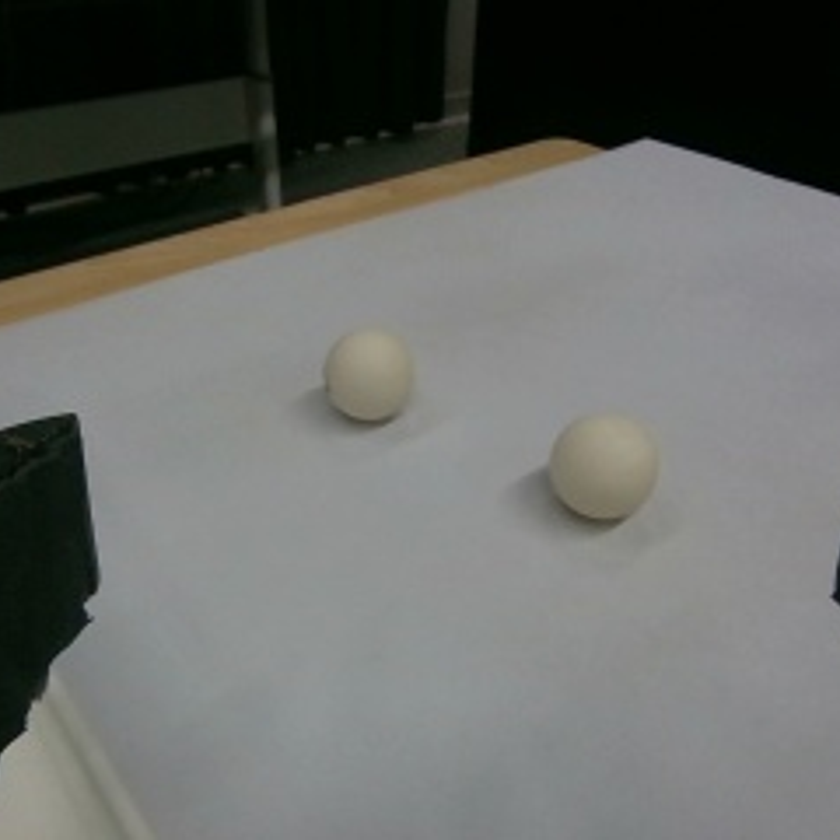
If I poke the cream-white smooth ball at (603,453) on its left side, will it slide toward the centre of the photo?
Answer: No.
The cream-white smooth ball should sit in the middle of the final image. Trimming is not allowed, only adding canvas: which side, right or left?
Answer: Right.
